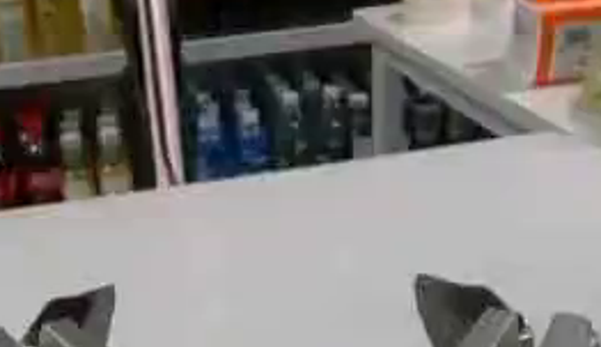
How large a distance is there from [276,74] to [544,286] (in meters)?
1.132

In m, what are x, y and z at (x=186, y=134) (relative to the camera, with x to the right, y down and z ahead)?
(-0.211, -0.072, 1.387)

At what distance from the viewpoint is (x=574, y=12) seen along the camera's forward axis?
827 millimetres

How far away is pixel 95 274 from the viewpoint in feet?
1.679

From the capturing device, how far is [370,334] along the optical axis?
44.8 centimetres

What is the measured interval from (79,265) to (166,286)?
7.3 centimetres

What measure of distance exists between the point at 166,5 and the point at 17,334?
2.730ft

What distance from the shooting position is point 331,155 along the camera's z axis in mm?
1503

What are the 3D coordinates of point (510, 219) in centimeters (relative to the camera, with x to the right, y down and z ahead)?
(15.3, 3.3, 57.3)

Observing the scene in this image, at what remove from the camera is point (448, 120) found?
155.0cm

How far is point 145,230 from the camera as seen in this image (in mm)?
569

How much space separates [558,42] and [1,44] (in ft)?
2.974

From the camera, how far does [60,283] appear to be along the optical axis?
19.83 inches

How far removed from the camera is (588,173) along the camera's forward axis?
25.24 inches

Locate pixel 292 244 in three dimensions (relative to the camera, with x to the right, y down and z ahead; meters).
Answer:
(-0.007, 0.050, 0.547)

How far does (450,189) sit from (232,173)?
2.798 feet

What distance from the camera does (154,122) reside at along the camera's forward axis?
49.67 inches

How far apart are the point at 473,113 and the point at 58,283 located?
24.35 inches
